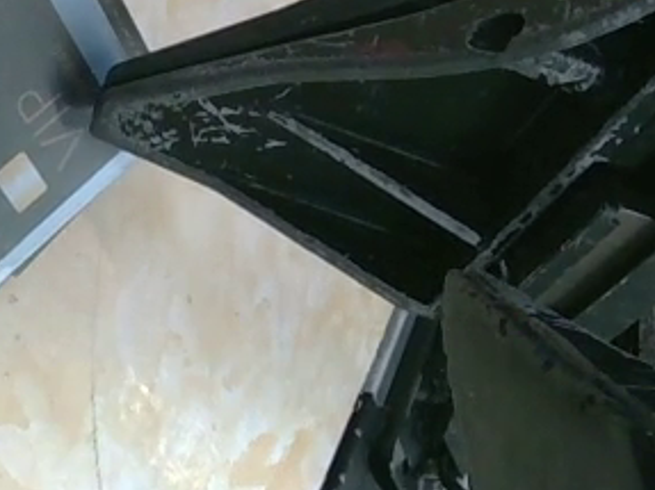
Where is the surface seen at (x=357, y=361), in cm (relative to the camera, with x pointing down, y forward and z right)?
(4.3, 38.5, 0.9)

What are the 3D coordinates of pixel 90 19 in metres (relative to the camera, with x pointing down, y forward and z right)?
(-0.047, 0.196, -0.049)

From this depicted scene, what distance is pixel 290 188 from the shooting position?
0.20m

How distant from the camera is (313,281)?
1.155 feet

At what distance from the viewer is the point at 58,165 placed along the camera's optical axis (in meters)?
0.20

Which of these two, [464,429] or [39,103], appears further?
[39,103]

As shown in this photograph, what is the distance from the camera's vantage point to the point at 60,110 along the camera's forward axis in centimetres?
19.4

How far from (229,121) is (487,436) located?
84mm

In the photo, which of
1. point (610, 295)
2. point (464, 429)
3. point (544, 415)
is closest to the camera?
point (544, 415)

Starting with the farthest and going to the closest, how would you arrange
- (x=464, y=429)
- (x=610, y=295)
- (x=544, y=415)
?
(x=610, y=295), (x=464, y=429), (x=544, y=415)

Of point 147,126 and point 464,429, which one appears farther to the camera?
point 147,126

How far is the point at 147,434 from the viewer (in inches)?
10.47

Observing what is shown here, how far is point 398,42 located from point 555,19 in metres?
0.03

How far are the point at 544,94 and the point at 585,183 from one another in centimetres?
1.8

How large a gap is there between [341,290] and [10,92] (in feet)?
0.67

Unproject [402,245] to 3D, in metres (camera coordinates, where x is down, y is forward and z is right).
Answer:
(0.000, 0.208, 0.014)

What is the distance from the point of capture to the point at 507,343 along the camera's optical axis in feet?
0.42

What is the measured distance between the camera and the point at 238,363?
0.31 metres

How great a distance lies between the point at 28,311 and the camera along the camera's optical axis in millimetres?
224

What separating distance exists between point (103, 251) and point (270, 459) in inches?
4.25

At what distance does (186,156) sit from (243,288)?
0.386 ft

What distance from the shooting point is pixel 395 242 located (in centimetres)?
20.8
